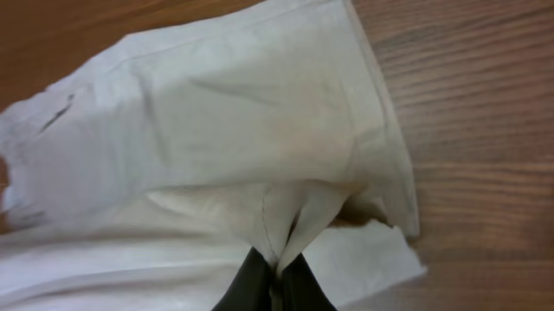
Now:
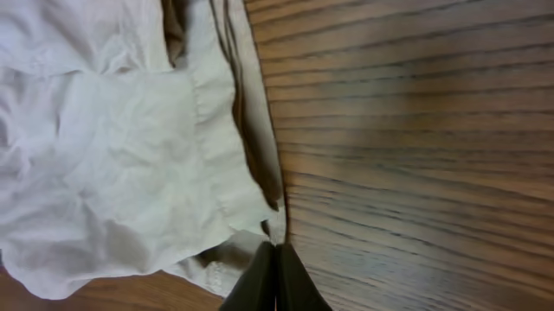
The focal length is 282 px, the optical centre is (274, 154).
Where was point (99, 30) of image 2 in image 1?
[152, 114]
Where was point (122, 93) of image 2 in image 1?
[160, 147]
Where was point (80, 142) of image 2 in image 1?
[123, 182]
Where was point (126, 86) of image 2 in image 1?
[164, 143]
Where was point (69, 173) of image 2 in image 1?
[108, 207]
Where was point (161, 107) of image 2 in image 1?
[185, 152]
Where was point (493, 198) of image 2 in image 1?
[356, 176]
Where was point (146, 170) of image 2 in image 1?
[170, 194]
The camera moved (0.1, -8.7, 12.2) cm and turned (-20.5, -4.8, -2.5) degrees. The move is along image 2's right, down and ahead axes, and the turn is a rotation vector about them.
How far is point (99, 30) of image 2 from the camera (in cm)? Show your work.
In image 1: (152, 114)
Lens distortion: small
Corrected for the turn = (152, 114) rotated by (20.5, 4.8, 2.5) degrees = (170, -2)
Shift in x = 170 - 99 = 71 px
Pixels from centre = 170 - 274 = -104 px
Depth = (focal length * move right - pixels from centre * move ahead) / shift = (282 * 0.1 - (-104) * 12.2) / 71 = (28.2 - (-1268.8)) / 71 = 1297 / 71 = 18.3 cm
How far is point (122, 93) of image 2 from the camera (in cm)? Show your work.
In image 1: (160, 147)
Lens distortion: small
Corrected for the turn = (160, 147) rotated by (20.5, 4.8, 2.5) degrees = (182, 37)
Shift in x = 182 - 122 = 60 px
Pixels from centre = 182 - 274 = -92 px
Depth = (focal length * move right - pixels from centre * move ahead) / shift = (282 * 0.1 - (-92) * 12.2) / 60 = (28.2 - (-1122.4)) / 60 = 1150.6 / 60 = 19.2 cm
